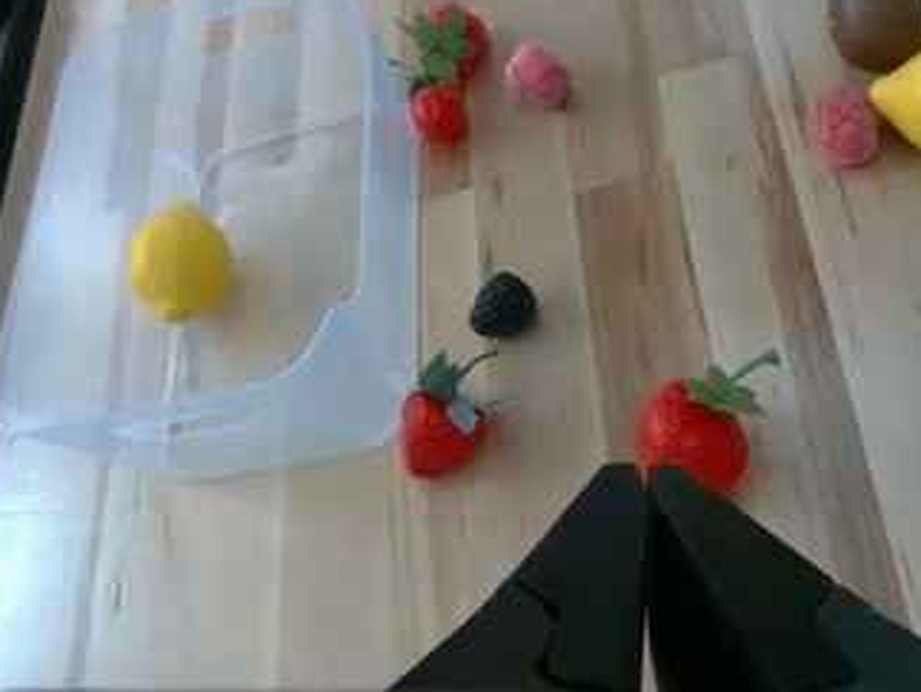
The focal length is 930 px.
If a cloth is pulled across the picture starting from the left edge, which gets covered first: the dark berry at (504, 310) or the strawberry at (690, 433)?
The dark berry.
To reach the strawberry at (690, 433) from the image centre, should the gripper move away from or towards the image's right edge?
Towards.
